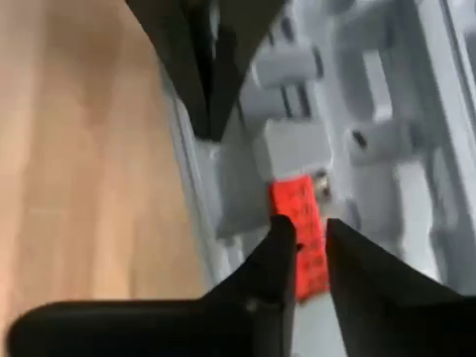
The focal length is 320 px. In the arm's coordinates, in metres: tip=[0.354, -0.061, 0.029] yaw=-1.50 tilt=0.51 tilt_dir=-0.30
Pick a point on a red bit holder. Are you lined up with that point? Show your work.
Red bit holder: at (291, 192)
Where the gripper would land: (287, 228)
Error right in the image ≈ -0.001 m
Error up in the image ≈ 0.017 m
Image right, in the arm's axes = (cos(yaw), sin(yaw)) = (cos(-1.50), sin(-1.50)) = (0.071, -0.997)
Image up, in the arm's axes = (-sin(yaw), cos(yaw)) = (0.997, 0.071)
Move = error right · image right + error up · image up = -0.001 · (0.071, -0.997) + 0.017 · (0.997, 0.071) = (0.017, 0.002) m
Goal = tip + move = (0.354, -0.061) + (0.017, 0.002) = (0.371, -0.059) m
Length of the move = √(0.017² + 0.002²) = 0.017 m
Lined up (within 0.02 m)? 0.017 < 0.02, so yes
